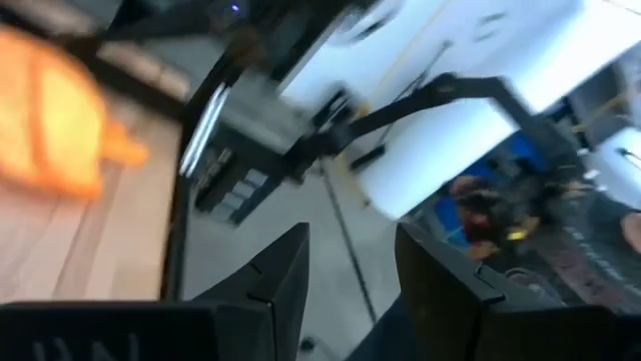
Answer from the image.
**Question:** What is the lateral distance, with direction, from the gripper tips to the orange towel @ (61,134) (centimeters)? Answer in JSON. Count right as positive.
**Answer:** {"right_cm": -30.9}

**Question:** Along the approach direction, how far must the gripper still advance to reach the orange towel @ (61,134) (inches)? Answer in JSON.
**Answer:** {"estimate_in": 10.4}

